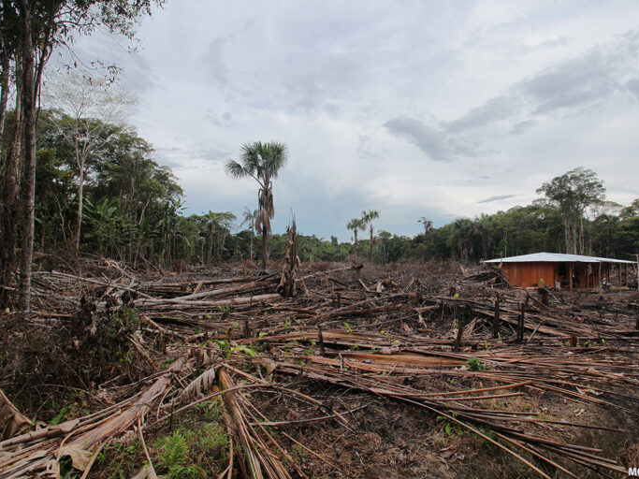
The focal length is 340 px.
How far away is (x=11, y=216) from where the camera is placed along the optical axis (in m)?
3.97

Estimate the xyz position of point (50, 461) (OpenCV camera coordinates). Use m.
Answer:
(-1.47, 1.22, 1.92)

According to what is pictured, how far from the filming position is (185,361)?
367 centimetres

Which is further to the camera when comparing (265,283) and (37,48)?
(265,283)

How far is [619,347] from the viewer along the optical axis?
4.99m

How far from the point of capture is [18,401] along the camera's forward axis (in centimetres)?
273

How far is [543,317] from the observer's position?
6.37 metres

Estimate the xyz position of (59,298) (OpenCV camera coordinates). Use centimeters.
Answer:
(-362, 83, 487)

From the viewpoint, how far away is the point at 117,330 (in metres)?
3.36

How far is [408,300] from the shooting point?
8001 mm

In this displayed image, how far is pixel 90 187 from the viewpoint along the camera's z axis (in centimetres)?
2383

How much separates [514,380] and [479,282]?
41.6ft

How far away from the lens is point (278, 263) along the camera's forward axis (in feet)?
70.3

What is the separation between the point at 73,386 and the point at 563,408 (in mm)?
4439

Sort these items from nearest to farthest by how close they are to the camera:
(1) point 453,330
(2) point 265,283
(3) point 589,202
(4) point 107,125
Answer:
(1) point 453,330
(2) point 265,283
(4) point 107,125
(3) point 589,202

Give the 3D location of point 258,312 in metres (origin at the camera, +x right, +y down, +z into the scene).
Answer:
(-1.25, 1.51, 7.10)

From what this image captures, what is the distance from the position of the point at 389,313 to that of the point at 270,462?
5.42 m

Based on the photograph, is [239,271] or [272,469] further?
[239,271]

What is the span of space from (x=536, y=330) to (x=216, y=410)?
5307 mm

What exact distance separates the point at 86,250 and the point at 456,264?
1847 cm

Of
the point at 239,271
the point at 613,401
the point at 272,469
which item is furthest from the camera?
the point at 239,271

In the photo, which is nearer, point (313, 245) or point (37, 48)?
point (37, 48)

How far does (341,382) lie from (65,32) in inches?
233
